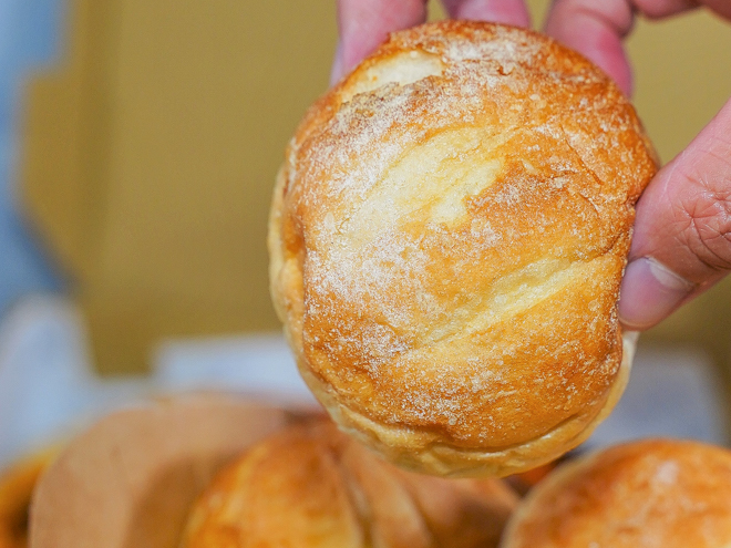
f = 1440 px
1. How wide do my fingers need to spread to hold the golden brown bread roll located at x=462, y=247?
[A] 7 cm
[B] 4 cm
A
